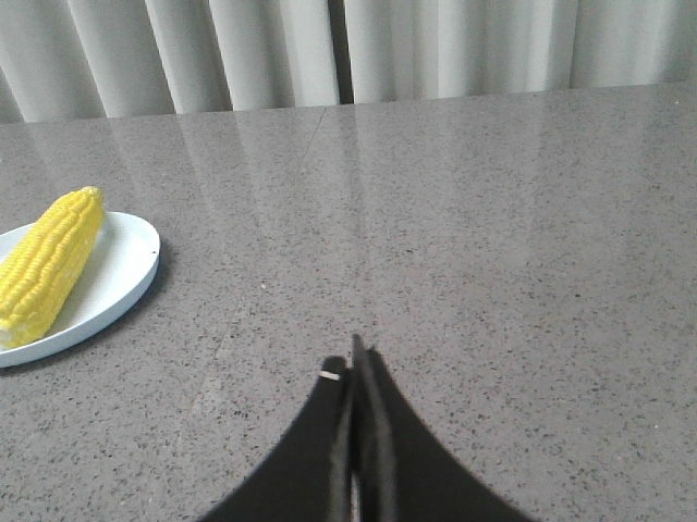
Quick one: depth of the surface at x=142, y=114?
~31 inches
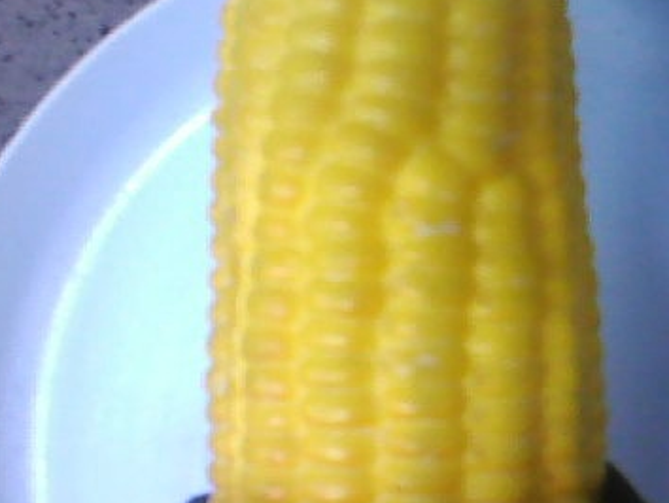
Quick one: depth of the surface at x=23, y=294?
~7 inches
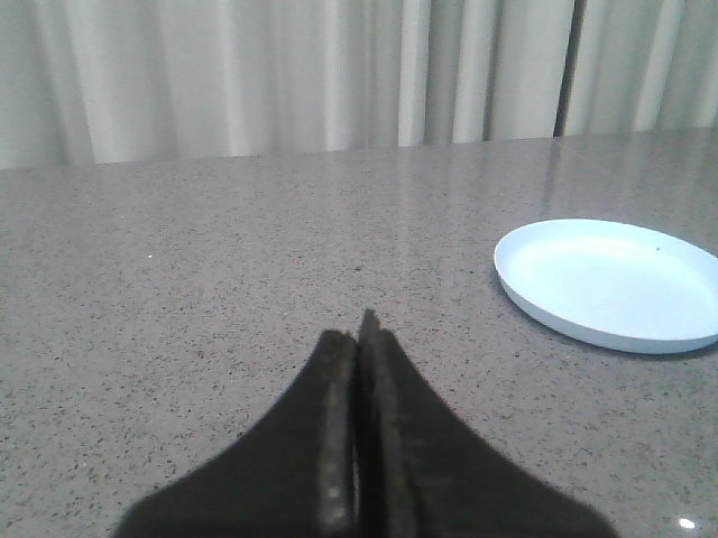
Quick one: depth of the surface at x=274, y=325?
~16 inches
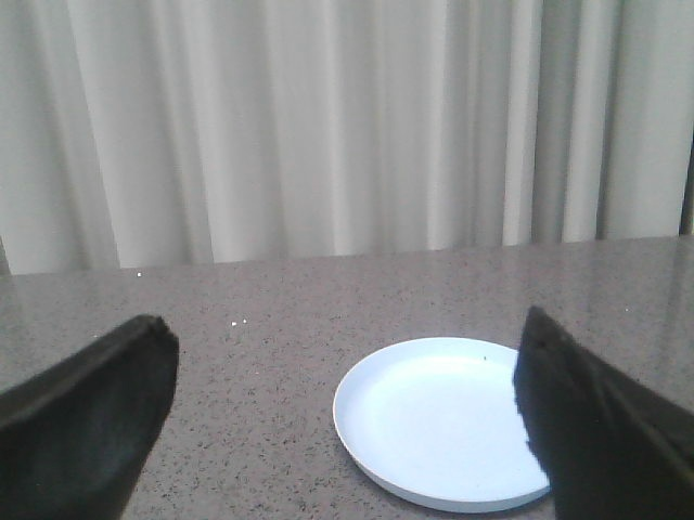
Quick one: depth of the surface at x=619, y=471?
~3 inches
